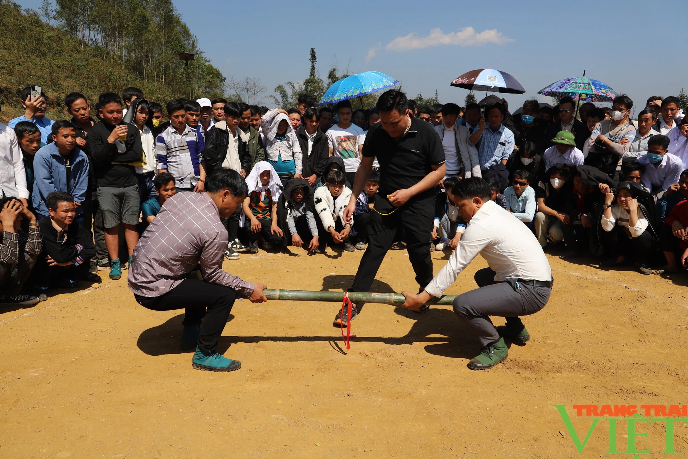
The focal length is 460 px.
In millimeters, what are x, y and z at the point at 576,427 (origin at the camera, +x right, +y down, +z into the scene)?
(1515, 1293, 2994)

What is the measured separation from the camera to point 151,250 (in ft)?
11.5

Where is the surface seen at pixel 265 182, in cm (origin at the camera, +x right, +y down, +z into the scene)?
(-122, -73, 718)

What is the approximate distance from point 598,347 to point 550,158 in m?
4.04

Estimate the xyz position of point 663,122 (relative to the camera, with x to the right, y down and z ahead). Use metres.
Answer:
(5.15, -1.73, 7.42)

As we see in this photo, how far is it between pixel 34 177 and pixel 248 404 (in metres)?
4.14

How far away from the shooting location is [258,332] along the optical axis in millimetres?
4473

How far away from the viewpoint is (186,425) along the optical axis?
2896mm

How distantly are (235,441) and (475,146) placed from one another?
20.3 ft

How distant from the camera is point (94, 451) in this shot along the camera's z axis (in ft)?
8.71

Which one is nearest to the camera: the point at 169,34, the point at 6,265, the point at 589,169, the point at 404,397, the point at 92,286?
the point at 404,397

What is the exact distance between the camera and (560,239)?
7.18m

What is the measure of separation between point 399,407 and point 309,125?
5.56 metres

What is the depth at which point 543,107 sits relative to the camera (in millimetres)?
8406

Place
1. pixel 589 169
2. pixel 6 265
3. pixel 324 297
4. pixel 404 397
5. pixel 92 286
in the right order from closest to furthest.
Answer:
pixel 404 397 < pixel 324 297 < pixel 6 265 < pixel 92 286 < pixel 589 169

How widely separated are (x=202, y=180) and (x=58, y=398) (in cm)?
381

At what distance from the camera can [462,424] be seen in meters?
2.99

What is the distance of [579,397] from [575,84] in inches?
292

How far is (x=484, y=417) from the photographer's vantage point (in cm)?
307

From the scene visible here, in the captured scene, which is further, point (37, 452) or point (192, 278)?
point (192, 278)

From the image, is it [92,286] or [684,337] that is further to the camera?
[92,286]

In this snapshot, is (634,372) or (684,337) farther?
(684,337)

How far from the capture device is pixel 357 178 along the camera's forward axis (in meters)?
4.68
